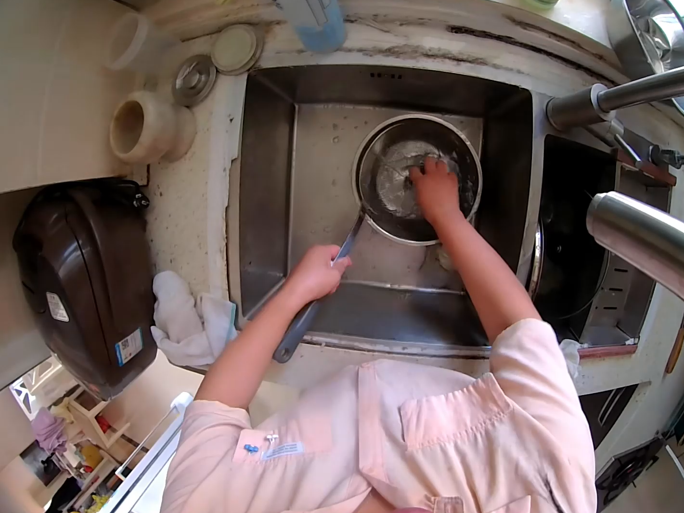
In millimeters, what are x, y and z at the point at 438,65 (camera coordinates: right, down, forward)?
(128, -252, 316)

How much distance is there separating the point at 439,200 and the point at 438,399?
0.300m

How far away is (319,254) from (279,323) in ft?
0.363

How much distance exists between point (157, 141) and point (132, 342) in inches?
11.90

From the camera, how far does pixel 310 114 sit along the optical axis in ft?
1.834

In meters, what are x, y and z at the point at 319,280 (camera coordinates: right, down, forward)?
(-0.030, 0.031, 0.391)

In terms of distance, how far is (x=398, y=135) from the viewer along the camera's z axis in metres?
0.516

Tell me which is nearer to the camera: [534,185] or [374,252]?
[534,185]

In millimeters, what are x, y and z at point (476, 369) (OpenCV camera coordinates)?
(215, 181, 412)

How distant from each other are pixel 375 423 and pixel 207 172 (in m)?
0.397

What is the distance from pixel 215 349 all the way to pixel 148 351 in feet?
0.441

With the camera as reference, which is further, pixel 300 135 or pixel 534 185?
pixel 300 135

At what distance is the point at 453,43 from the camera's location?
0.986ft

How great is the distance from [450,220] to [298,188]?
0.318 metres

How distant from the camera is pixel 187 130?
1.179ft

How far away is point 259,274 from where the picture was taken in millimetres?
512

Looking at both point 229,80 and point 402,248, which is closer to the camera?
point 229,80

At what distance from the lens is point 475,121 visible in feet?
1.683

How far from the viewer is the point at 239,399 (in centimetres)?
32.8

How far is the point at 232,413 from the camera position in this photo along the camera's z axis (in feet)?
1.003

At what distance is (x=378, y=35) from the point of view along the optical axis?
0.313 metres
